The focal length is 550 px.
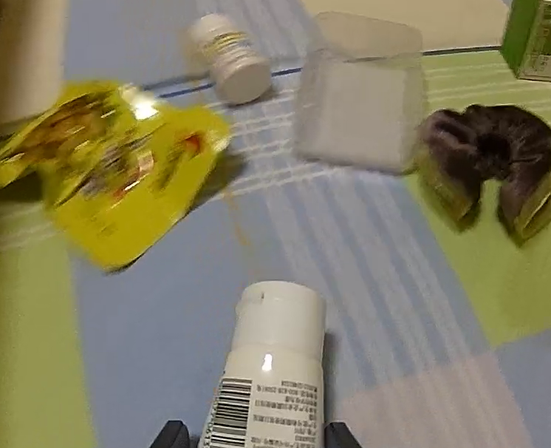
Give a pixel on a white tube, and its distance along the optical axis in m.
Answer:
(264, 415), 0.133 m

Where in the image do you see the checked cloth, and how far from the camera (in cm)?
[529, 290], 20.5 cm

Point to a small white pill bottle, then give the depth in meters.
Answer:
(227, 56), 0.253 meters

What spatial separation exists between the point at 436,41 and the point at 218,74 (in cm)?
13.8

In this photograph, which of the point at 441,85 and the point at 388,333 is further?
the point at 441,85

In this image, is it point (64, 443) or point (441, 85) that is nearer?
point (64, 443)

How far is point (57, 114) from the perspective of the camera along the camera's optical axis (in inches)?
9.61

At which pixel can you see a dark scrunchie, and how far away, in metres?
(490,160), 0.229 metres

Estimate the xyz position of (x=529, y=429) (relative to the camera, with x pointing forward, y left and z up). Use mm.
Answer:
(169, -91, -70)

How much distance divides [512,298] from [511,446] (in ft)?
0.198

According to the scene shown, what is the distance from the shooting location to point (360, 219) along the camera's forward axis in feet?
0.734

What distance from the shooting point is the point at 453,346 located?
18.9 centimetres

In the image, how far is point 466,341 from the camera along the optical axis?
19.0 centimetres

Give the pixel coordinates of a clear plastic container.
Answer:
(357, 90)

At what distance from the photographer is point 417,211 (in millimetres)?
227

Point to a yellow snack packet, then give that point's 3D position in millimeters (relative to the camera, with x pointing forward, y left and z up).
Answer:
(109, 164), at (224, 69, 26)

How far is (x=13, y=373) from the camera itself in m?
0.179

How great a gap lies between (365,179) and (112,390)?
0.136 metres

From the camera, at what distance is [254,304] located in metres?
0.160

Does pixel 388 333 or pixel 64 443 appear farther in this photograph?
pixel 388 333

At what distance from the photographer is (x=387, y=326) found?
194mm

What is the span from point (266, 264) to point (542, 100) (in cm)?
19.0

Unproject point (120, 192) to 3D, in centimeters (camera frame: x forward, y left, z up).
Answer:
(22.0, 6.4, 1.4)
